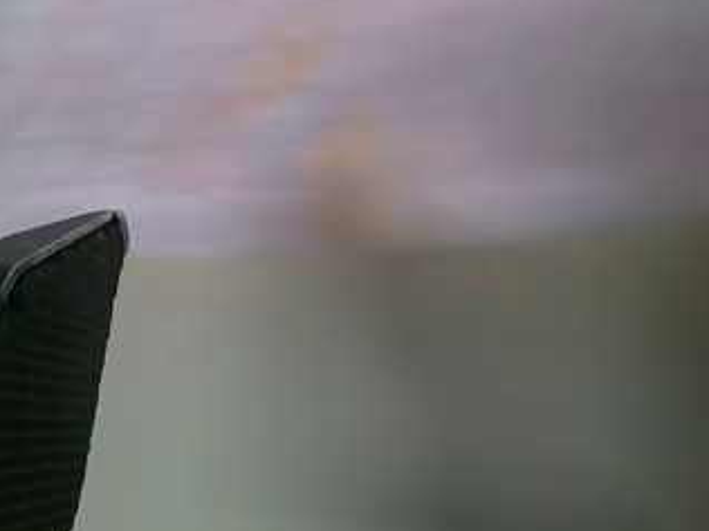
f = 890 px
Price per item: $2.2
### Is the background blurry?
Yes, very blurry

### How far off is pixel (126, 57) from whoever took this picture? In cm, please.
Approx. 20 cm

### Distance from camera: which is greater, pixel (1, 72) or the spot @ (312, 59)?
Pixel (1, 72)

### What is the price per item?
$2.2

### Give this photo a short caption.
Dark ridged shape against a blurred backdrop

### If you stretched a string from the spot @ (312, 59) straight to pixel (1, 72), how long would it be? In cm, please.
Approx. 9 cm

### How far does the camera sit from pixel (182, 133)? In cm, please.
Approx. 17 cm

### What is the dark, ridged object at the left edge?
Gripper

